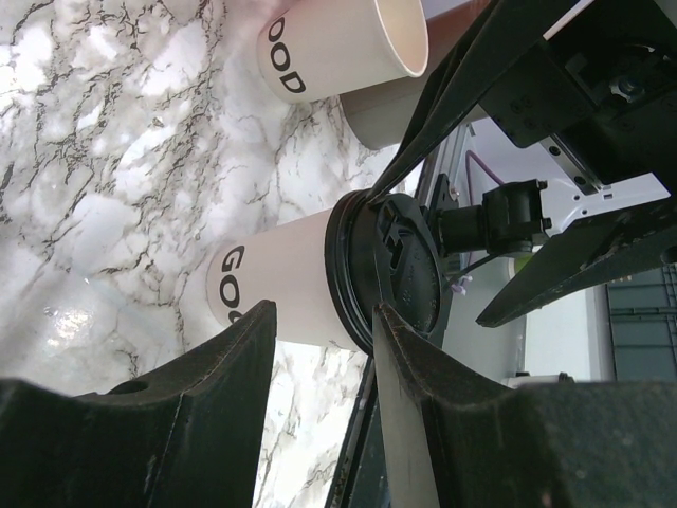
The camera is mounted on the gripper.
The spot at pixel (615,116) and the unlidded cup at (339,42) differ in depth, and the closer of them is the spot at pixel (615,116).
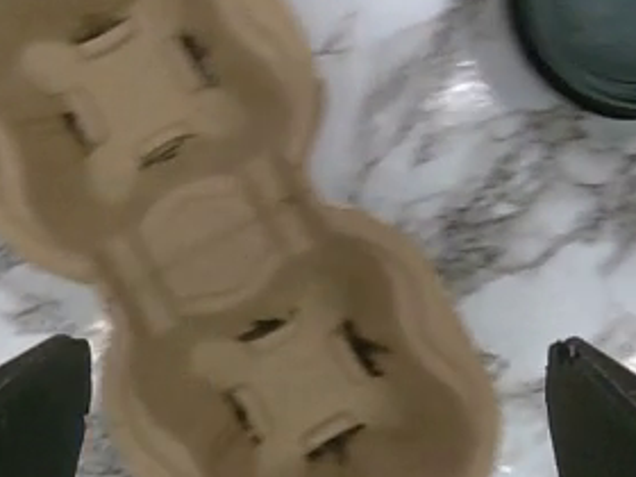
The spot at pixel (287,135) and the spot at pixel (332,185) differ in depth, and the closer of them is the spot at pixel (287,135).
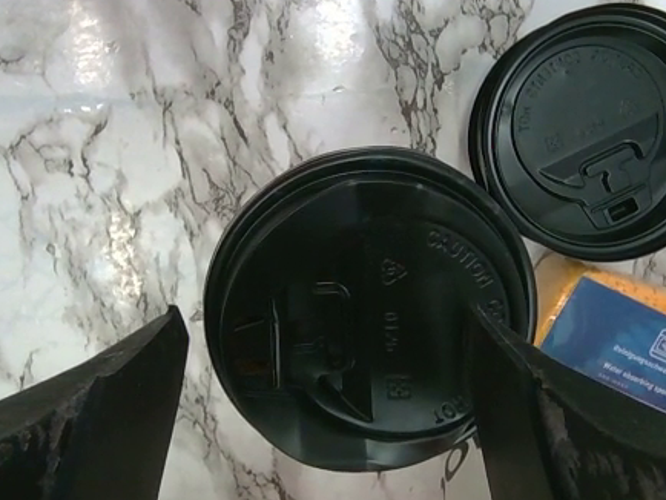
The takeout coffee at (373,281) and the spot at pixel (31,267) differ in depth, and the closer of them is the takeout coffee at (373,281).
